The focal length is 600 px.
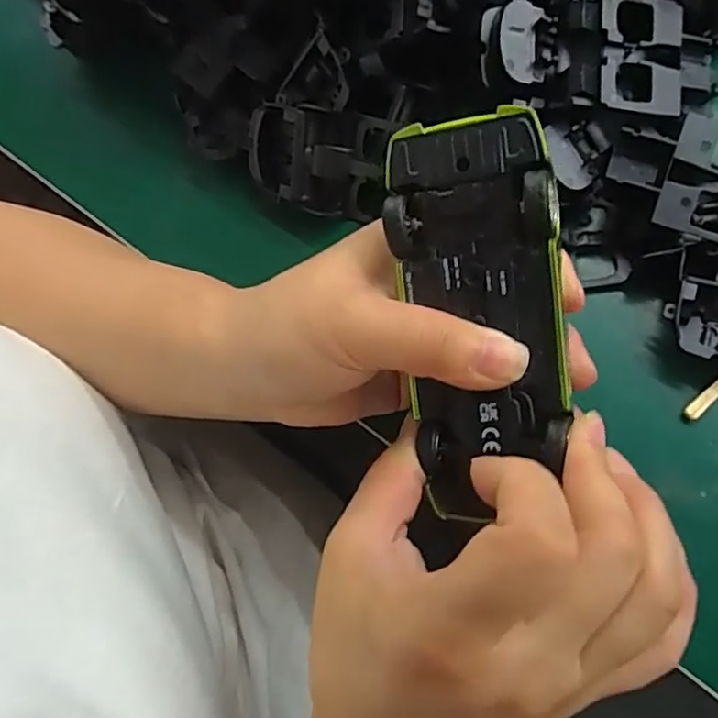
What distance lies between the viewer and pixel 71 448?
0.242 metres

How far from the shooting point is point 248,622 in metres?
0.297

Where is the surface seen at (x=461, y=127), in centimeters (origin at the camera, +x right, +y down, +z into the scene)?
(3.3, -7.0, 18.9)

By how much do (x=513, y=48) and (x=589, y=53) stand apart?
3.0 centimetres

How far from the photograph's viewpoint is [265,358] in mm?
209

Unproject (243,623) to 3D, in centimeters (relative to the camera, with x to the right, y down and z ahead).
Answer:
(-5.5, 13.0, 29.7)

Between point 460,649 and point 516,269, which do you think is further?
point 516,269

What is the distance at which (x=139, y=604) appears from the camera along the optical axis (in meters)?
0.222

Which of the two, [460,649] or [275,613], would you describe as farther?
[275,613]

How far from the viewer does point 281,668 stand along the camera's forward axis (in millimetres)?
292

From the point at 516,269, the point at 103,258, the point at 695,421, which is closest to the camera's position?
the point at 516,269

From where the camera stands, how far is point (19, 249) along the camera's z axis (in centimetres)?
30.6

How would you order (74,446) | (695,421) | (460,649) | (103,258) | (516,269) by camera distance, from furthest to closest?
(103,258), (74,446), (695,421), (516,269), (460,649)

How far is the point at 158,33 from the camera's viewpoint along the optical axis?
1.076 feet

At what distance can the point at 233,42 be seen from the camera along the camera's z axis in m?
0.299

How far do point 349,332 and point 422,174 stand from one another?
5.5 centimetres

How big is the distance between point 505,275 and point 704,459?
11.4cm

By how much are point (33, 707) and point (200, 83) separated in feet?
0.823

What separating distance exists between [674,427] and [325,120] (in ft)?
0.640

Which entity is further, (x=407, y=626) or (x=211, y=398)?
(x=211, y=398)

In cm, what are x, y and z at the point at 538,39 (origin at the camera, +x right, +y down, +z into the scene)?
(7.2, -12.4, 24.0)

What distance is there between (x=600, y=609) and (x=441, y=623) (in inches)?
1.68

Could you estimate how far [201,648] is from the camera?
0.783 feet
